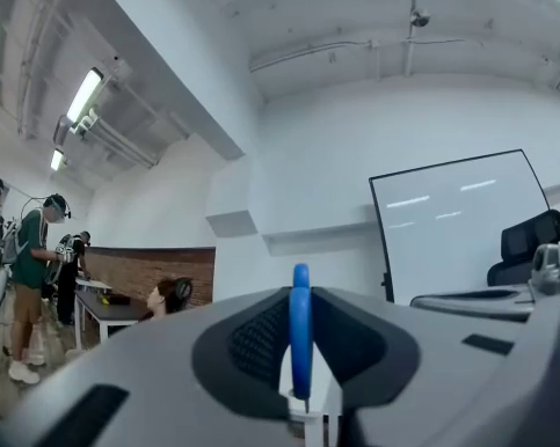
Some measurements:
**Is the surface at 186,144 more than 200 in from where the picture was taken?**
nope

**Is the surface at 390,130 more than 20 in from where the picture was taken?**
yep

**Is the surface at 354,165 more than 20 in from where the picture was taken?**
yep

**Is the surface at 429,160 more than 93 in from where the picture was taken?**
nope

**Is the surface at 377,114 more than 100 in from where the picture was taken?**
nope

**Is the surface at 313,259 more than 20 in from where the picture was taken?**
yep

